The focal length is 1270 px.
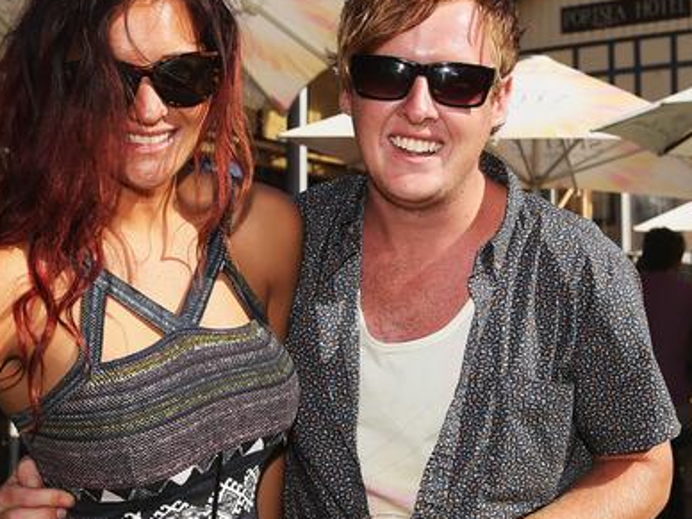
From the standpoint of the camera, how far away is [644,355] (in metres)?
1.96

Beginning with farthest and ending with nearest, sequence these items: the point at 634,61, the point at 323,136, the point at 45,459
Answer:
1. the point at 634,61
2. the point at 323,136
3. the point at 45,459

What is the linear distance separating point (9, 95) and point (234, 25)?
1.33 ft

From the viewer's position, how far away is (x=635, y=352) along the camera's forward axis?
1.96 m

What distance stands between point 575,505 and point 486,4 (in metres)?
0.84

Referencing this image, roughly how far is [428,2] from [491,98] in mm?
192

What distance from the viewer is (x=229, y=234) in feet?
6.99

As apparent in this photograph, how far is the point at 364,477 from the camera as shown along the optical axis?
2045 mm

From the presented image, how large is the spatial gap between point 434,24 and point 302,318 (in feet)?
1.77

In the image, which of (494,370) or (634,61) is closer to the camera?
(494,370)

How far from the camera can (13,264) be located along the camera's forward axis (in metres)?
1.75

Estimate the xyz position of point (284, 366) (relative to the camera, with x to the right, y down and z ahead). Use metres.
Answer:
(-0.10, 0.17, 2.03)

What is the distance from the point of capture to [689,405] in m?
8.12

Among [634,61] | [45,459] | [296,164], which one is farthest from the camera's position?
[634,61]

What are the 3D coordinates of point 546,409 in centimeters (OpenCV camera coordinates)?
(31, 23, 198)

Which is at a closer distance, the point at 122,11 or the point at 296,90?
the point at 122,11

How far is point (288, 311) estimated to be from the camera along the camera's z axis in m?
2.23

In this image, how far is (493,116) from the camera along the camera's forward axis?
217cm

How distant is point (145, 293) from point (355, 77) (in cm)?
54

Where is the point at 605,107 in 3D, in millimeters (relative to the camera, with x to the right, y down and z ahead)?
(2037, -1190, 9980)

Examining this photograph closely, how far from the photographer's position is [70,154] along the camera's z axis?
1870mm

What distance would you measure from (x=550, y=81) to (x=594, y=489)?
8727 millimetres

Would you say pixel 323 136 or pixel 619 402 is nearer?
pixel 619 402
